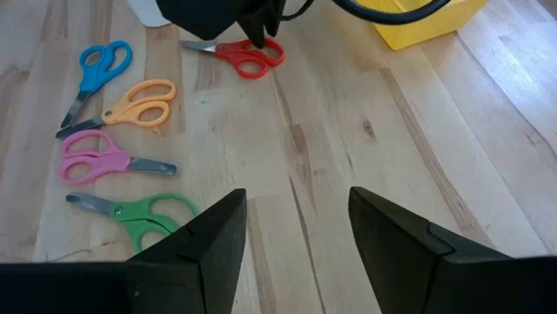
the green scissors at pixel 130,213 gripper-relative location	Left: 0.134 m / down: 0.074 m / forward: 0.109 m
sideways and up-down TCP shift to the yellow basket at pixel 449,18	Right: 0.165 m / up: 0.085 m
the blue scissors at pixel 97,75 L/R of the gripper	Left
axial distance tip to the blue scissors at pixel 97,75	0.224 m
jaw tips to the yellow basket at pixel 449,18 forward along the approach axis	0.222 m
